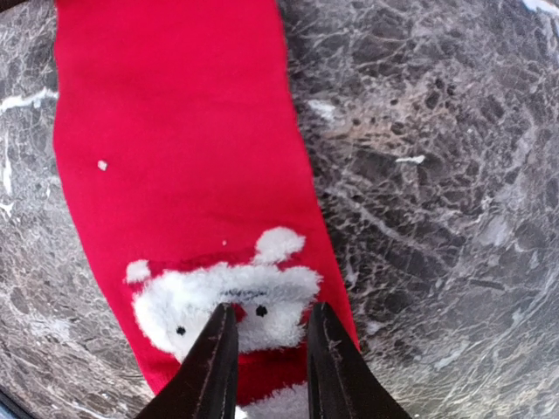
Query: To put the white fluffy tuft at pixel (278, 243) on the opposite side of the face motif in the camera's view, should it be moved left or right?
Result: left
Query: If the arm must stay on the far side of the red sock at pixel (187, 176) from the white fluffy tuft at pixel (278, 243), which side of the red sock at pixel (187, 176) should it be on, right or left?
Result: left
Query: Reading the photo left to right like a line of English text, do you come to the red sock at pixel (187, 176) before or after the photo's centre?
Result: before
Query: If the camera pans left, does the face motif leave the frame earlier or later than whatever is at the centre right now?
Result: later
